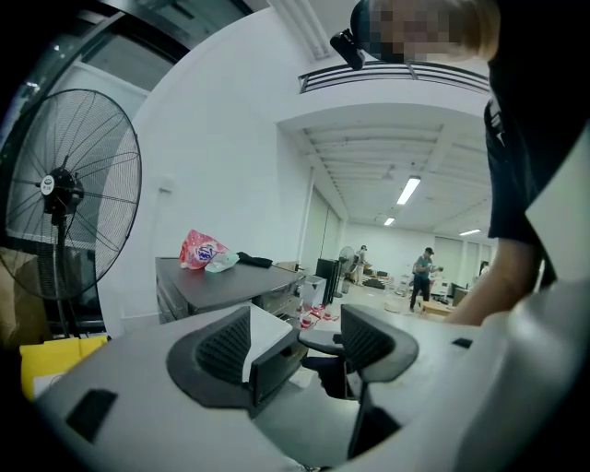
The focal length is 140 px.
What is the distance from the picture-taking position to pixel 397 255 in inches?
173.19

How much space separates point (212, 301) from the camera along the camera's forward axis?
300mm

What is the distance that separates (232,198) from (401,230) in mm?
5665

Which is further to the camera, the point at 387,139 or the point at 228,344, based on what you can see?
the point at 387,139

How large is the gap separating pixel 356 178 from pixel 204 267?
3233mm

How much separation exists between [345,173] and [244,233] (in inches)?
100.02

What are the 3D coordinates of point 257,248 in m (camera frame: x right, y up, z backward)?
(-0.442, -0.135, -1.542)

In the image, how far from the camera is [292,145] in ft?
6.056

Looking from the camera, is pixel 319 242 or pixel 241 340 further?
pixel 319 242

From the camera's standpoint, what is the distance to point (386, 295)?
3663 millimetres

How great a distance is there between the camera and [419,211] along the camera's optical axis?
324.8 cm

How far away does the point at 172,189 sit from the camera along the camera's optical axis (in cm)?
71.7

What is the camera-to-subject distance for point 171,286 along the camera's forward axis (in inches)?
12.98

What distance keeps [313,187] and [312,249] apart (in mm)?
1439

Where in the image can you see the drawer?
(265,350)

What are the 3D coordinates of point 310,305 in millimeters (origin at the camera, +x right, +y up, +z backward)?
(185, -930, -1749)

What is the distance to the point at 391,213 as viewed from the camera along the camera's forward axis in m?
4.129

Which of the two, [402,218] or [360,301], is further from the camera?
[402,218]
